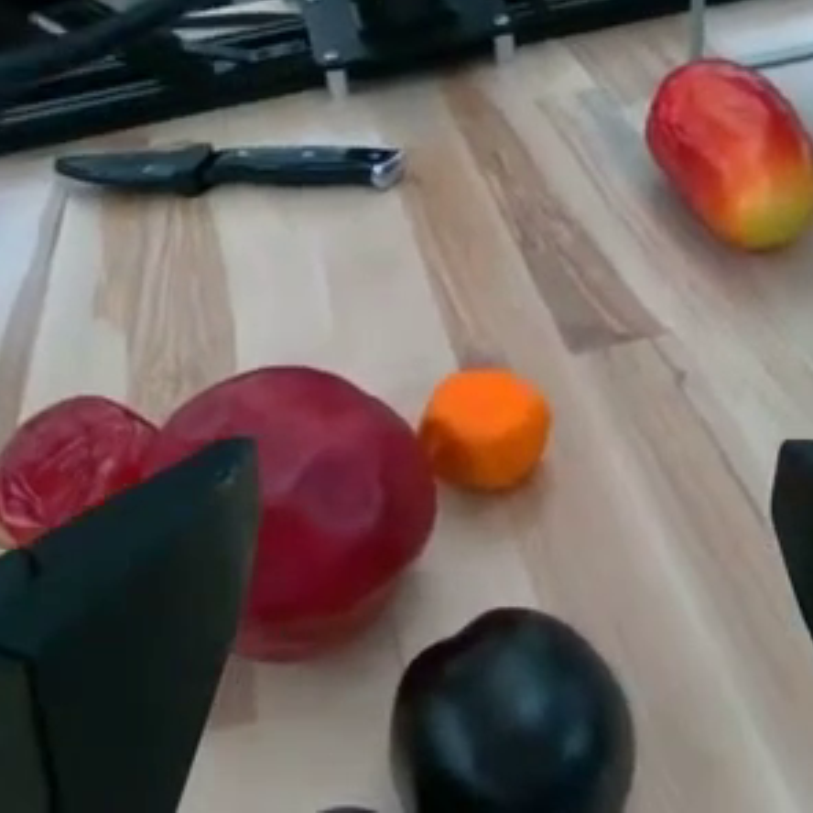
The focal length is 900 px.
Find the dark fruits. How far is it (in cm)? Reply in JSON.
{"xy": [509, 710], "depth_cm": 19.9}
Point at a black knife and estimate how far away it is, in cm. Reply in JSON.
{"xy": [229, 166], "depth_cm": 47.9}
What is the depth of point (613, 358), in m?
0.344
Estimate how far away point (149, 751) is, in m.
0.078
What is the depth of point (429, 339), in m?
0.366
